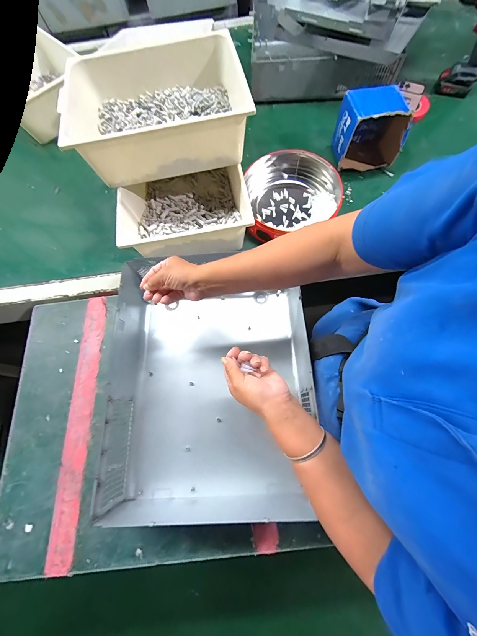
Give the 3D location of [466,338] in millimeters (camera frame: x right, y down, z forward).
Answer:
(144, 13, 156)

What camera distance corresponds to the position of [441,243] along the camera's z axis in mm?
198

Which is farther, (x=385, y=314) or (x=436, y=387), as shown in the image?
(x=385, y=314)

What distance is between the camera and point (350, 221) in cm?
28.3

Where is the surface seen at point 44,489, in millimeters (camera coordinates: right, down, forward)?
(-346, 307, 442)

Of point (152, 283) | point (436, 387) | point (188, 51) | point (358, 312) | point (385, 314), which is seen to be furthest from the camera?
point (188, 51)

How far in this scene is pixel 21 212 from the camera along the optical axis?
26.36 inches

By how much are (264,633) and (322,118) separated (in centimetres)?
173.4

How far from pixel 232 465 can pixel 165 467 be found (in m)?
0.119

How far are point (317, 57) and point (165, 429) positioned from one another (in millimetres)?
971

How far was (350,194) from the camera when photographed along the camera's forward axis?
0.645m

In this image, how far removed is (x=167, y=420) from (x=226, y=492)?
0.519ft

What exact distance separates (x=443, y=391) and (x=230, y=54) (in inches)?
27.40

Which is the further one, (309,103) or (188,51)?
(309,103)

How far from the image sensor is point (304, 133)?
715mm

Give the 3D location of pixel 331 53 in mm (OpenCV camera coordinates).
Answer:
(238, -680, 634)

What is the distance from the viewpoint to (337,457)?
11.72 inches

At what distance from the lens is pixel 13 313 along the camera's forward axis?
61.0cm

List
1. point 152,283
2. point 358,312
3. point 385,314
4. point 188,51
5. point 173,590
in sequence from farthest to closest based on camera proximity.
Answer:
point 173,590 → point 188,51 → point 358,312 → point 152,283 → point 385,314

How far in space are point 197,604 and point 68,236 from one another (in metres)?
1.308

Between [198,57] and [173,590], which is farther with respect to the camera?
[173,590]

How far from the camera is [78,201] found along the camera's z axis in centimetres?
66.1

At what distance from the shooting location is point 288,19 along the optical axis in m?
0.601
